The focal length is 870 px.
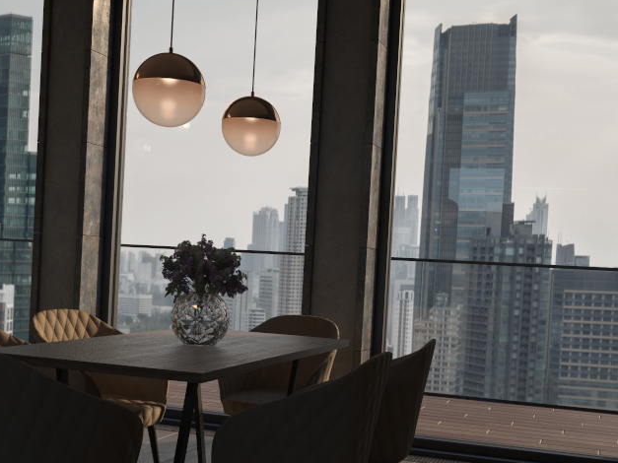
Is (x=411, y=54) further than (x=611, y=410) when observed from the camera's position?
Yes

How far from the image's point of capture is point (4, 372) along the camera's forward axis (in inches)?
81.5

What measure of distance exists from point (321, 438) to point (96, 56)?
4027 millimetres

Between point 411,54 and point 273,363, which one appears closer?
point 273,363

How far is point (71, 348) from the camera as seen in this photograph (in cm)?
283

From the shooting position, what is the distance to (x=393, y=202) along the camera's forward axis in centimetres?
531

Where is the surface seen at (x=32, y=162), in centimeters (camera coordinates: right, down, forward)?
(-195, -49, 617)

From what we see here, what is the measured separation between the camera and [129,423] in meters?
2.28

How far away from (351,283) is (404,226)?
51 cm

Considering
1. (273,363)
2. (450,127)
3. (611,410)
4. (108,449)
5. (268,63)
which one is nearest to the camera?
(108,449)

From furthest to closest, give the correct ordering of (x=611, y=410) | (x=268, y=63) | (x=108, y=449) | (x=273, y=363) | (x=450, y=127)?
1. (x=268, y=63)
2. (x=450, y=127)
3. (x=611, y=410)
4. (x=273, y=363)
5. (x=108, y=449)

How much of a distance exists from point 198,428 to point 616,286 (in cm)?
255

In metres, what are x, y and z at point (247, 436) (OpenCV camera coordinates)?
(-0.17, 0.58, 2.42)

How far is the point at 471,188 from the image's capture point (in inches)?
203

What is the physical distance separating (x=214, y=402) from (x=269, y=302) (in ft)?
2.49

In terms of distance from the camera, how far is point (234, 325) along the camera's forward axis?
18.4 ft

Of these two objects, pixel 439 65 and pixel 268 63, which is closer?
pixel 439 65

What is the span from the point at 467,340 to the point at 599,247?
0.91 metres

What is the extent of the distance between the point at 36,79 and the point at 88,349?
12.6 ft

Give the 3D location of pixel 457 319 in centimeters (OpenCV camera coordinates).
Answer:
(88, 52, 514)

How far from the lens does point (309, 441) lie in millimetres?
2408

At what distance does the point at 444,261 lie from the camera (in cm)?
519

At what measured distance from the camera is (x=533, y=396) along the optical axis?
4976 mm
